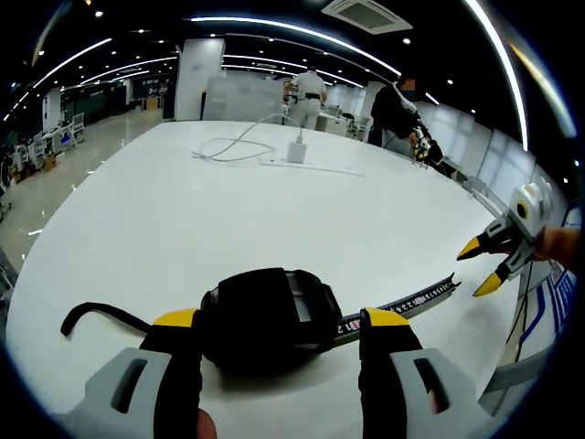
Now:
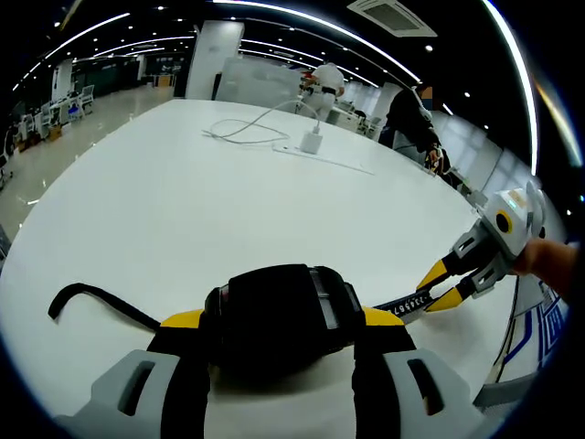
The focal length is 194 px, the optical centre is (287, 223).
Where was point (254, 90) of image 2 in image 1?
[239, 105]
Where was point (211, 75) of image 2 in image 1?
[197, 94]
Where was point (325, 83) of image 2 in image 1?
[308, 89]
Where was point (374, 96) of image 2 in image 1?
[360, 96]
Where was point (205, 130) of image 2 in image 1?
[194, 151]
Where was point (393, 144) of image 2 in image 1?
[382, 142]
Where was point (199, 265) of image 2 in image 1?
[196, 280]
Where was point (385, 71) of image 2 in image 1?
[367, 70]
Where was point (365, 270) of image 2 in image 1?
[357, 270]
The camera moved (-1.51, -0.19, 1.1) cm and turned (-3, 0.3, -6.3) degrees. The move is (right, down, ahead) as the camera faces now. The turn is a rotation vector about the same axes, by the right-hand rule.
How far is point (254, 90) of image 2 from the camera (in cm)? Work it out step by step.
In image 1: (239, 105)
Lens distortion: too large to triangulate
Depth by eye: about 85.4 cm
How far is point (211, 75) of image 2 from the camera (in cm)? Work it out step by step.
In image 1: (197, 94)
Lens distortion: too large to triangulate
Depth by eye: about 321.6 cm
